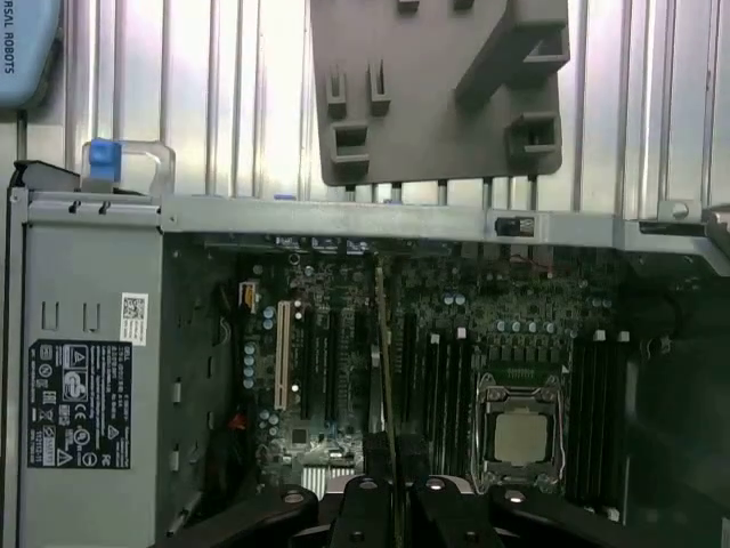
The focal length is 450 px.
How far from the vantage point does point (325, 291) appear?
0.37 meters

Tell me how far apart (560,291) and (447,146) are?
0.15 metres

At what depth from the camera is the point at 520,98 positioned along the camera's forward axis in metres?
0.38

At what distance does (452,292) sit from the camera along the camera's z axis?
1.225 ft

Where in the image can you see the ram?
[382,343]

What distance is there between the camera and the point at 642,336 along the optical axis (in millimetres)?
364

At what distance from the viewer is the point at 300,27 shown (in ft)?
1.26

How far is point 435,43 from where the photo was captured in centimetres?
37.9

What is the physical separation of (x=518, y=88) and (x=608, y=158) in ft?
0.34

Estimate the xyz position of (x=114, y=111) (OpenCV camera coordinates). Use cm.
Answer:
(-21.0, -14.3, 37.8)

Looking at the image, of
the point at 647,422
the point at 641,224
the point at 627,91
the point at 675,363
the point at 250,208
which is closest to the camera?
the point at 250,208

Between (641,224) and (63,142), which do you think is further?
(63,142)

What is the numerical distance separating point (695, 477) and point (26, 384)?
0.41 m

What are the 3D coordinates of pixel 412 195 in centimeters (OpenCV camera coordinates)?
(4.2, -7.3, 38.9)

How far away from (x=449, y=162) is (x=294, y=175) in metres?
0.13

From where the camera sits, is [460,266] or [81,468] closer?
[81,468]

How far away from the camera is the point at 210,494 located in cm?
29.5

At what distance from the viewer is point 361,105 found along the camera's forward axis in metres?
0.38

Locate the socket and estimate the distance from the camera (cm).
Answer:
(520, 433), 37.2 cm
